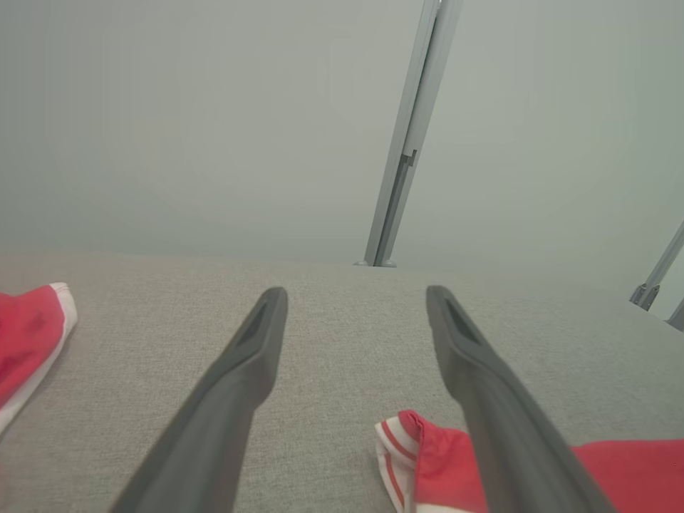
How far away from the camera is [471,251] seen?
34.79 inches

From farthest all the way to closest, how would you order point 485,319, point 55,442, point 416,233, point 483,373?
point 416,233 → point 485,319 → point 55,442 → point 483,373

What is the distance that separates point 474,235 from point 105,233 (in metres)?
0.79

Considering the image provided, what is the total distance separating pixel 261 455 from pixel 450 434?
0.11 metres

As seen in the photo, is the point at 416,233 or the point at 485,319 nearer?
the point at 485,319

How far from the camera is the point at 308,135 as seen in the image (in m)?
0.67

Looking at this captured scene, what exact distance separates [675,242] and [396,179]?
3.286 feet

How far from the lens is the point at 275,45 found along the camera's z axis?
0.59m

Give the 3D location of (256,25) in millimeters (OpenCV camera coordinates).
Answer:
(-134, -368, 574)

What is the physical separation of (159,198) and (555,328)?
2.175 feet

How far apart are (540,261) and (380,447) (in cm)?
93.2

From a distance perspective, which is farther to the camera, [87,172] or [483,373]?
[87,172]

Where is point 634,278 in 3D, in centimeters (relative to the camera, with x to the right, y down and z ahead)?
(97.0, 7.3, 108.2)

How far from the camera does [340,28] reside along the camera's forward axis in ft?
1.98

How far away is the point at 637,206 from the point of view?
3.088 feet

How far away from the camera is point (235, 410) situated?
0.230 ft

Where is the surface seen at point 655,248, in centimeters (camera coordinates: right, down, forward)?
(100.5, -2.8, 103.9)

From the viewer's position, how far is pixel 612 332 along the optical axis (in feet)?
1.39

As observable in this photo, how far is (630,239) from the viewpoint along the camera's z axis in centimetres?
99.4

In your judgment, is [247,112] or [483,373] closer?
[483,373]

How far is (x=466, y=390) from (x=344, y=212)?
0.69m

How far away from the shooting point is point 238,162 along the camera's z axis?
658mm

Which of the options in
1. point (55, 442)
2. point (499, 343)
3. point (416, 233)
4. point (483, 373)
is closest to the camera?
point (483, 373)
